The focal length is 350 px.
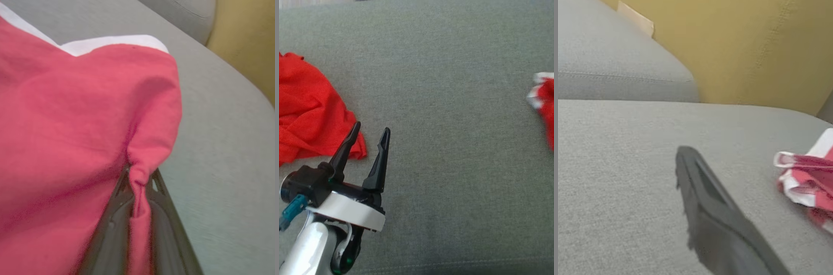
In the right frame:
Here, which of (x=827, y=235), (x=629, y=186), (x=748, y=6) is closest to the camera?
(x=629, y=186)

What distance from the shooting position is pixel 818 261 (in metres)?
0.316

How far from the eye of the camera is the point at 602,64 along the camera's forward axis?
64.1 centimetres

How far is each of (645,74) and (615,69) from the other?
6.8cm

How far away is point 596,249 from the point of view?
0.227 metres

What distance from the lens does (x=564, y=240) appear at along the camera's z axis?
0.221 metres

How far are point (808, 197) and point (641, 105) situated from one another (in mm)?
229

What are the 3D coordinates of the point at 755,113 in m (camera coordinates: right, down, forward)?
(0.094, -0.038, 0.612)

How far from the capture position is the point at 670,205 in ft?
0.964

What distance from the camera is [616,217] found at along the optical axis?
10.18 inches

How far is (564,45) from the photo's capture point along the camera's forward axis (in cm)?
62.4

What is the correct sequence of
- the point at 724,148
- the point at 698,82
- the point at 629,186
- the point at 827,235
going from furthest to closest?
the point at 698,82
the point at 724,148
the point at 827,235
the point at 629,186

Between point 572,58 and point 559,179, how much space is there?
398 millimetres

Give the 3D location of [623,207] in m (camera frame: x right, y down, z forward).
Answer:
(-0.055, 0.054, 0.269)

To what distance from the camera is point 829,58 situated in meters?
0.862

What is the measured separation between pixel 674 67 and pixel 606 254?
599 millimetres

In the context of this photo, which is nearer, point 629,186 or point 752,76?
point 629,186

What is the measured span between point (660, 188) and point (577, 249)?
0.340 feet

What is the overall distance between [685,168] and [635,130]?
0.300 meters

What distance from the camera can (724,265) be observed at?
0.077 meters

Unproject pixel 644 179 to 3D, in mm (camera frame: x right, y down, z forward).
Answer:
(-44, 37, 311)

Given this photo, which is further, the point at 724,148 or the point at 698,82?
the point at 698,82
